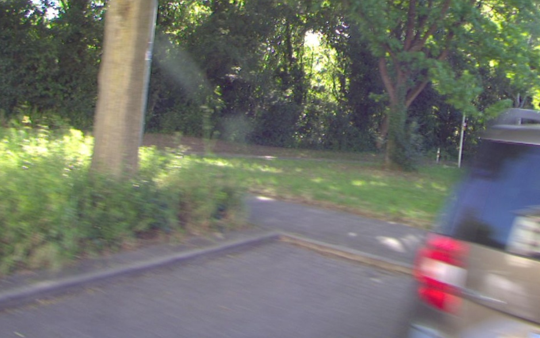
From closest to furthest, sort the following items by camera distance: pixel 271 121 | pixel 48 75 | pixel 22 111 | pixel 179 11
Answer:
pixel 48 75 → pixel 22 111 → pixel 271 121 → pixel 179 11

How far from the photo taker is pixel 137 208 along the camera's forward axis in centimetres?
576

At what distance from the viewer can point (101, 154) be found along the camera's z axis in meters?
6.54

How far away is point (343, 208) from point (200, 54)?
14.0m

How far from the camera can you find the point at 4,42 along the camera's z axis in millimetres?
18444

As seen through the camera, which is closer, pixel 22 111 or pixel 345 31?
pixel 22 111

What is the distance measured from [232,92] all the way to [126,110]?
25358mm

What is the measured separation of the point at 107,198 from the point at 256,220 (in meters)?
2.24

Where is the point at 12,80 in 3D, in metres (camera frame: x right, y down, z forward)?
(-7.60, -2.54, 17.18)

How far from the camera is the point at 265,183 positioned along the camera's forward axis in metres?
10.7

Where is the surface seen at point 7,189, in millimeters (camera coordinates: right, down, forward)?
(-2444, 178, 5481)

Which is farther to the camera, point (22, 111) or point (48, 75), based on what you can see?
point (22, 111)

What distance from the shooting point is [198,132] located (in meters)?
22.1

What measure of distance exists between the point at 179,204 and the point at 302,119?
932 inches

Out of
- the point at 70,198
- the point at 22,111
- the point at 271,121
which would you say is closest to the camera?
the point at 70,198

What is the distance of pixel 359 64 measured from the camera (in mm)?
29758

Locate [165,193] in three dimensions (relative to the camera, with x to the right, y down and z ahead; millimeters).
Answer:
(-1164, 251, 6454)

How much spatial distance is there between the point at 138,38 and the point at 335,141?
2321 cm

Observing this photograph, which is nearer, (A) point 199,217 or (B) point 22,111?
(A) point 199,217

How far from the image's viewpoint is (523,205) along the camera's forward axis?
200cm

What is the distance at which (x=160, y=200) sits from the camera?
5.94 m

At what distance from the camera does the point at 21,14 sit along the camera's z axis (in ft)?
62.4

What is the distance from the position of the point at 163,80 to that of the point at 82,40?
297 centimetres
